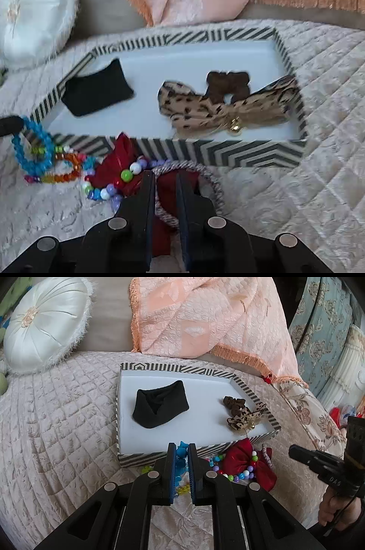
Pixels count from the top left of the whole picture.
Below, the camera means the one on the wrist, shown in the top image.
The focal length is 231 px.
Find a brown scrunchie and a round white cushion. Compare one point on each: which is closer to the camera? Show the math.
Brown scrunchie: pixel (228, 81), depth ≈ 24.5 cm
Round white cushion: pixel (35, 12), depth ≈ 50.6 cm
Compare the depths: 24.5 < 50.6
Closer to the camera: brown scrunchie
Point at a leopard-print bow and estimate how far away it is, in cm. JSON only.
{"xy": [215, 109], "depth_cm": 21.7}
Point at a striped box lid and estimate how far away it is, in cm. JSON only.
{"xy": [233, 152], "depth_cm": 17.7}
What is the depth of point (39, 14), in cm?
50.6
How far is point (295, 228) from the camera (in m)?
0.134
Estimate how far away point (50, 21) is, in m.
0.513
